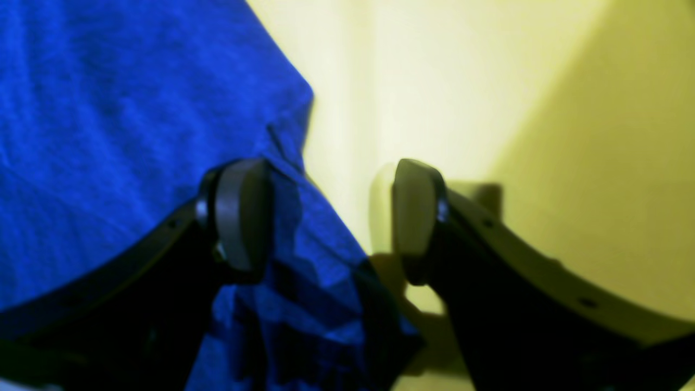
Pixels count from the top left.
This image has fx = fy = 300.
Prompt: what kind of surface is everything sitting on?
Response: It's a plain, smooth, pale yellowish surface.

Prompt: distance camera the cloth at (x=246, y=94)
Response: Approximately 10.9 cm

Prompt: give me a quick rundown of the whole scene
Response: A crumpled blue cloth covers the left side of the view, lying on a plain pale yellow surface. Two dark gripper fingers reach in from the bottom, with the left one over the fabric and the right one over the bare surface near the cloth's edge. Soft shadows fall on the right side.

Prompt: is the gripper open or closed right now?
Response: Open, fingers apart

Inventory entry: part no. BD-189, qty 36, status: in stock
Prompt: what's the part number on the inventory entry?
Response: The part number is BD-189.

